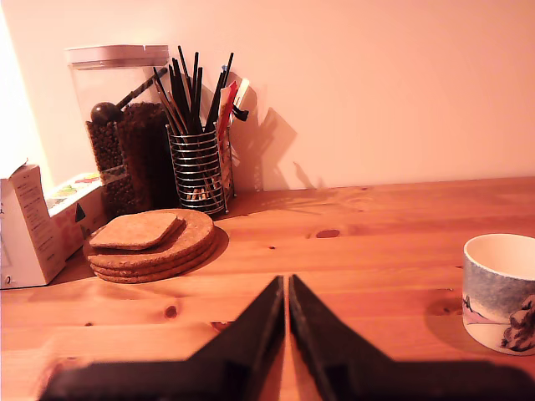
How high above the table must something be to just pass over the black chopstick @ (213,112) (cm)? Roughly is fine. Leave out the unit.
21
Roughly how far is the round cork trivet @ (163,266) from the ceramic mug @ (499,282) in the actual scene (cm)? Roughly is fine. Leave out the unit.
36
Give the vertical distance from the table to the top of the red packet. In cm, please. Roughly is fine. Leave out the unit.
22
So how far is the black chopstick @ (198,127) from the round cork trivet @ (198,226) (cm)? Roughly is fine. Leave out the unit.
17
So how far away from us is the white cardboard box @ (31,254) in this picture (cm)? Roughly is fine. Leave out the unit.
48
